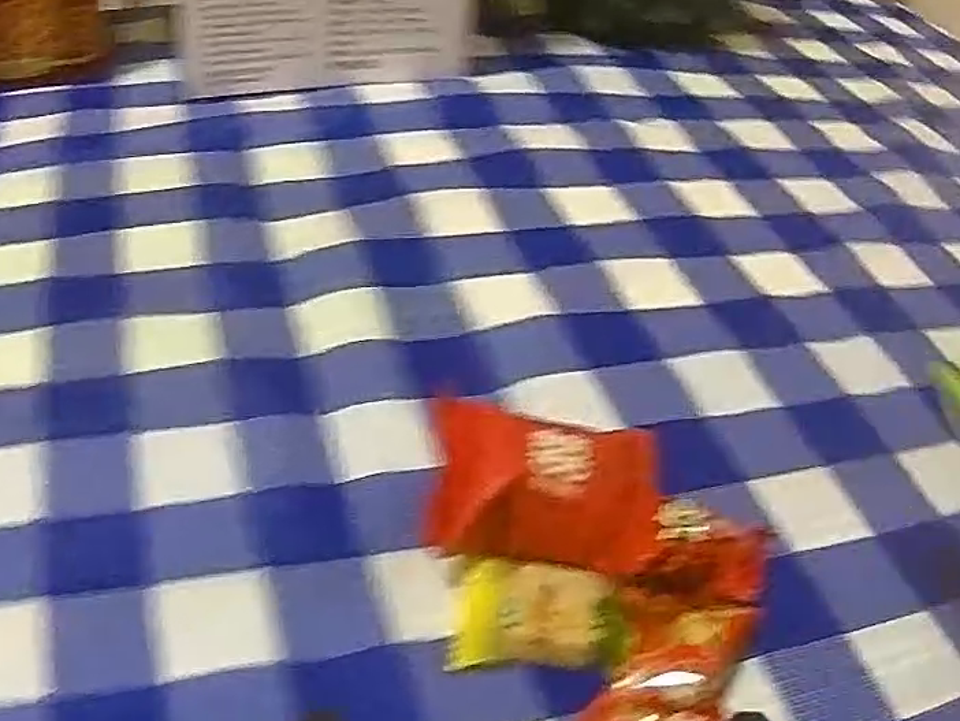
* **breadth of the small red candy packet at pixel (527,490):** 3.5 cm.
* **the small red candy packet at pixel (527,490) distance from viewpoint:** 24.5 cm.
